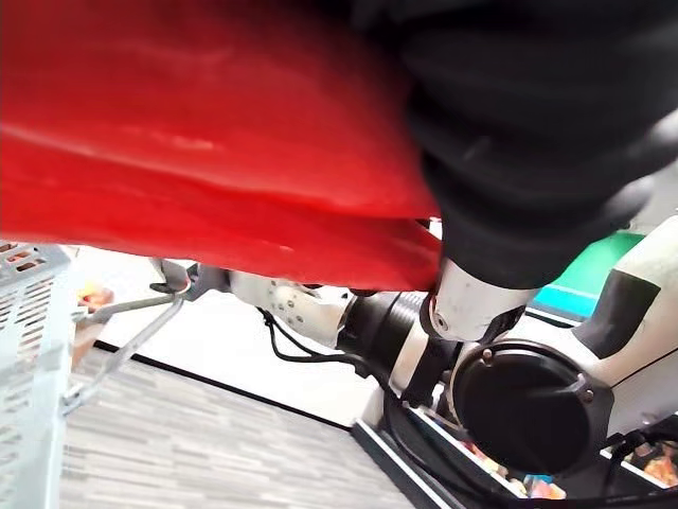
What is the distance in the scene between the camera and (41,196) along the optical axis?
0.221 feet

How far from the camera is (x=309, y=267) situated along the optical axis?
0.097 metres

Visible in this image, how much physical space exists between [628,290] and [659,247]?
32mm

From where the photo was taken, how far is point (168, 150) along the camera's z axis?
0.203 feet

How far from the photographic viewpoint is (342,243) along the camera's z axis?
0.095 m

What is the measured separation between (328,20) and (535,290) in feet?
0.269

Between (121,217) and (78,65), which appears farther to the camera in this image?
(121,217)

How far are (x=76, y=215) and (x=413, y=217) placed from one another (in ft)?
0.271

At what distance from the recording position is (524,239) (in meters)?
0.065

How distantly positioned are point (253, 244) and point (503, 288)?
6.9 centimetres

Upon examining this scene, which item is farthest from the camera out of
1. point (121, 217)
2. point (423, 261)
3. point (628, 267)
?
point (628, 267)

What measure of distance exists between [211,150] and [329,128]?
24 mm

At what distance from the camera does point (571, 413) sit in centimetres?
20.6

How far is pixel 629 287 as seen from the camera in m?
0.205

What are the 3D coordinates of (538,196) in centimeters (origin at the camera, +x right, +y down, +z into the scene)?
(3.4, -1.2, 5.8)

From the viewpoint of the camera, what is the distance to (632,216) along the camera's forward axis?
64 mm

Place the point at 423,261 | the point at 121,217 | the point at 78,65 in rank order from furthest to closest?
the point at 423,261
the point at 121,217
the point at 78,65

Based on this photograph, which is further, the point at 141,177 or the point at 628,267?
the point at 628,267

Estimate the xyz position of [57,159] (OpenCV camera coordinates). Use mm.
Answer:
(-57, -20, 62)

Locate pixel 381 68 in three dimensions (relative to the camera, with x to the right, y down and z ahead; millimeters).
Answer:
(7, -38, 62)

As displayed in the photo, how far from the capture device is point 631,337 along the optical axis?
202mm

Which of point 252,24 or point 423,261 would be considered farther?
point 423,261

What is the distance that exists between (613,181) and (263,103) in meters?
0.064
